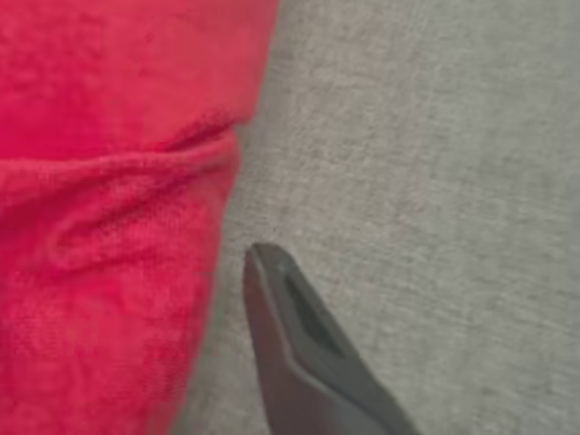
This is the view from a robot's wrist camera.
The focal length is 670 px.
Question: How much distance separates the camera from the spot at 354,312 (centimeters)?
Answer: 12 cm

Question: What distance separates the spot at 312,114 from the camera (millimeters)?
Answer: 141 mm

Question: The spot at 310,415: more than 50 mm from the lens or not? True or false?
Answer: true

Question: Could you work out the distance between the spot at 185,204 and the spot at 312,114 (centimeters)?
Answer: 5 cm

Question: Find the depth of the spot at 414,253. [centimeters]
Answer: 13 cm

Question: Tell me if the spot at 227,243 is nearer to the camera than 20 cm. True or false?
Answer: true

